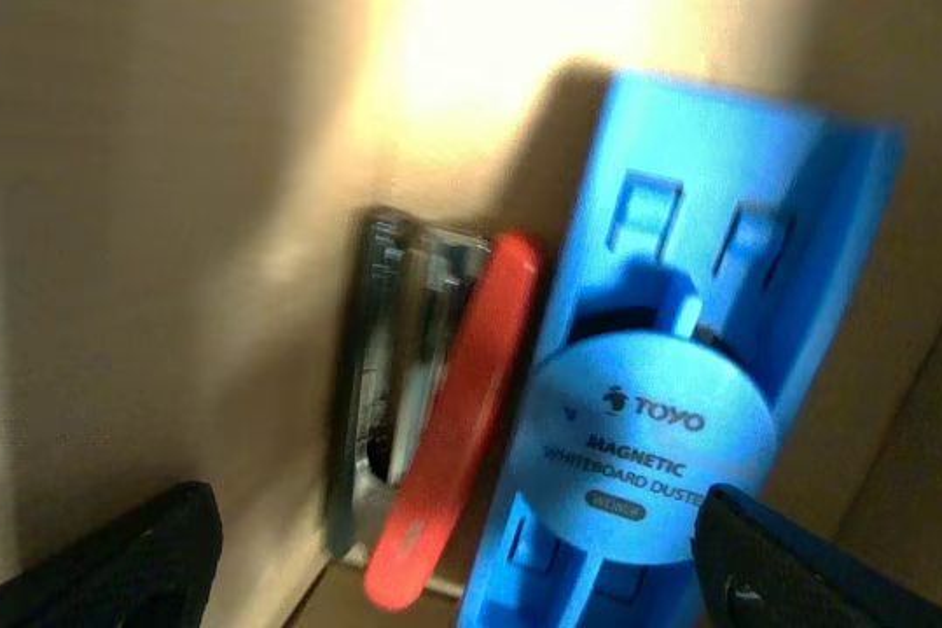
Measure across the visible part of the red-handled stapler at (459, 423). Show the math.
Real size ≈ 1.4 cm
Edges: (432, 414), (490, 435)
Size in pixels = √((490 - 432)² + (435 - 414)²) = 62 px
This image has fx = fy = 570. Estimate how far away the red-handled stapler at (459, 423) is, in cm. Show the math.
Distance = focal length · real size / size in pixels = 570 · 1.4 / 62 = 12.9 cm
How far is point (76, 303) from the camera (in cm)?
6.7
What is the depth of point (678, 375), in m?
0.10
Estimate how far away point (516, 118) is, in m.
0.13
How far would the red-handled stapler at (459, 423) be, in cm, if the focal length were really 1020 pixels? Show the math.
Distance = focal length · real size / size in pixels = 1020 · 1.4 / 62 = 23.0 cm
